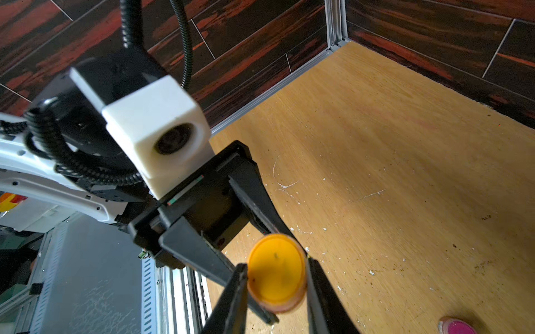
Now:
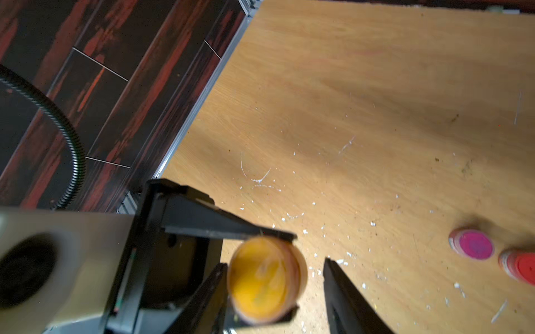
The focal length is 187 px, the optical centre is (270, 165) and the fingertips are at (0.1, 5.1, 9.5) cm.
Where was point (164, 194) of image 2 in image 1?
[240, 157]
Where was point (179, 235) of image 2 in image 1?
[232, 191]
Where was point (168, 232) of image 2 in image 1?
[229, 183]
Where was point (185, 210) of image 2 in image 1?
[249, 178]
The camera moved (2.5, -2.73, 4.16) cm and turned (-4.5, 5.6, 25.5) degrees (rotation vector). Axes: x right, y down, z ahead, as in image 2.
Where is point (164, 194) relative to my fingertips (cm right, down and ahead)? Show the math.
Same point in image 1: (240, 157)
Lens distortion: small
Corrected for the turn = (240, 157) rotated by (4.5, -5.6, -25.5) degrees = (218, 161)
Shift in x = 218 - 164 = 54 px
Pixels from centre = 218 - 270 = -52 px
Depth = (focal length · move right - pixels from centre · move ahead) / shift = (187 · 2.5 - (-52) · 4.16) / 54 = (467.5 - (-216.32)) / 54 = 683.82 / 54 = 12.7 cm
Right of the camera = (x - centre x) · depth / focal length = (164 - 270) · 12.7 / 187 = -7.2 cm
Down from the camera = (y - centre y) · depth / focal length = (194 - 165) · 12.7 / 187 = 2.0 cm
From the fingertips = (right, down, depth) - fingertips = (-7.2, 2.0, 12.7) - (0.1, 5.1, 9.5) = (-7.3, -3.1, 3.2) cm
Between the fingers? no
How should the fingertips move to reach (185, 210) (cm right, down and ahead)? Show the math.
Same point in image 1: (249, 178)
Lens distortion: small
Corrected for the turn = (249, 178) rotated by (4.5, -5.6, -25.5) degrees = (235, 176)
Shift in x = 235 - 185 = 50 px
Pixels from centre = 235 - 270 = -35 px
Depth = (focal length · move right - pixels from centre · move ahead) / shift = (187 · 2.5 - (-35) · 4.16) / 50 = (467.5 - (-145.6)) / 50 = 613.1 / 50 = 12.3 cm
Right of the camera ≈ -5.6 cm
Down from the camera ≈ 2.8 cm
From the fingertips = (right, down, depth) - fingertips = (-5.6, 2.8, 12.3) - (0.1, 5.1, 9.5) = (-5.7, -2.3, 2.8) cm
Between the fingers? no
